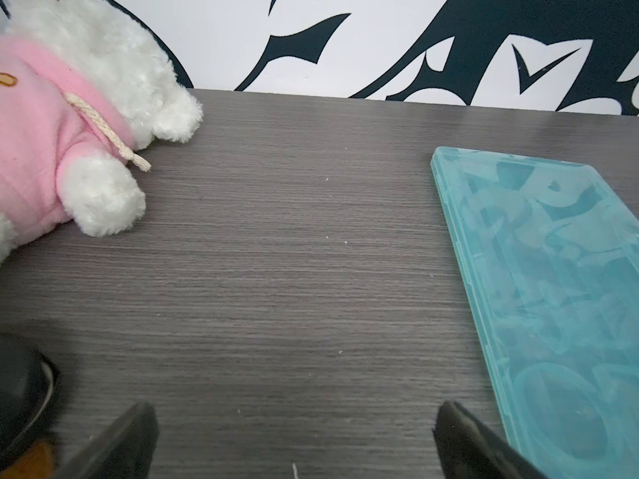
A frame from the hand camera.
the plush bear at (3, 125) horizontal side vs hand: Left.
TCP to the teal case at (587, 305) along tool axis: 10.4cm.
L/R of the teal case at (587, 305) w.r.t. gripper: Right.
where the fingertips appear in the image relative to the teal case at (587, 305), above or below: Below.
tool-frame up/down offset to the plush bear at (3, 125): Up by 7.4cm.
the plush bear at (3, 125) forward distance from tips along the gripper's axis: 12.9cm.
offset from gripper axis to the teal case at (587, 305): Right by 20.8cm, down by 3.3cm.
